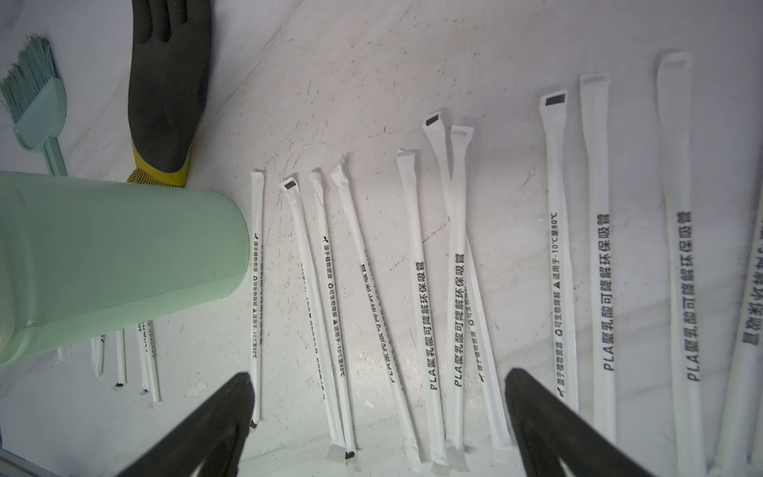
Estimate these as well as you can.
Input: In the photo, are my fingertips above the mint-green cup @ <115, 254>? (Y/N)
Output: N.
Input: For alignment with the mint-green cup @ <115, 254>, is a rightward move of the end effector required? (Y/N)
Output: N
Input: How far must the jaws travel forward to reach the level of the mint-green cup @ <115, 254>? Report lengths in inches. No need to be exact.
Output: It's 3 in.
